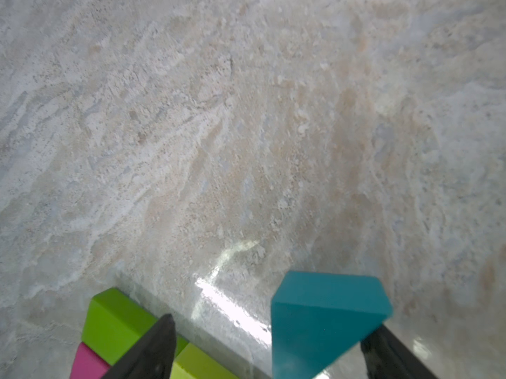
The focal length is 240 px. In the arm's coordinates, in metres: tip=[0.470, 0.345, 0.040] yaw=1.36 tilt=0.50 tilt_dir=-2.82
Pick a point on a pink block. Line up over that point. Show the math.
Pink block: pixel (88, 369)
Going straight down, the gripper lands at: (273, 326)
Gap right in the picture ~ -0.120 m
Gap up in the picture ~ -0.053 m
Picture right, in the arm's axes = (cos(yaw), sin(yaw)) = (cos(1.36), sin(1.36)) = (0.209, 0.978)
Picture up, in the arm's axes = (-sin(yaw), cos(yaw)) = (-0.978, 0.209)
Move = gap right * picture right + gap up * picture up = -0.120 * (0.209, 0.978) + (-0.053) * (-0.978, 0.209) = (0.027, -0.128) m
New position = tip + move = (0.470, 0.345) + (0.027, -0.128) = (0.497, 0.217) m
Distance to move = sqrt(0.027**2 + (-0.128)**2) = 0.131 m
Lined up before moving (within 0.02 m)? 0.131 >= 0.02, so no
